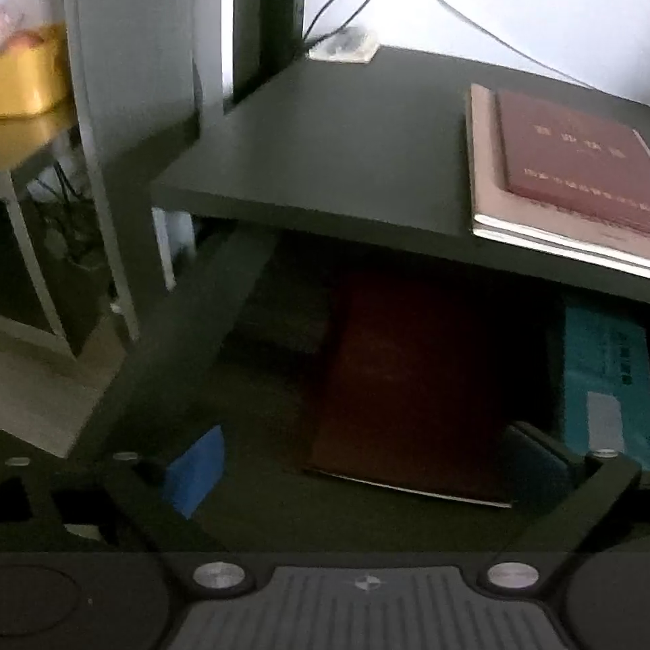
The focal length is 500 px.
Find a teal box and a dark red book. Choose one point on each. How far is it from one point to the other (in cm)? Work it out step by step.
Teal box: pixel (609, 381), depth: about 36.7 cm
Dark red book: pixel (410, 374), depth: about 39.9 cm
Difference across the image: about 15.9 cm
Depth difference = 39.9 - 36.7 = 3.2 cm
Distance = sqrt(difference across the image^2 + depth difference^2) = sqrt(15.9^2 + 3.2^2) = 16.2 cm
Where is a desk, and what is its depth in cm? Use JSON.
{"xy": [363, 171], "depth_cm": 35.1}
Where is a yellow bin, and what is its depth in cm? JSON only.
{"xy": [3, 79], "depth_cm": 57.1}
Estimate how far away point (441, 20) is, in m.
0.610
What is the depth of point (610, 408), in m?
0.349
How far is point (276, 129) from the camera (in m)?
0.395
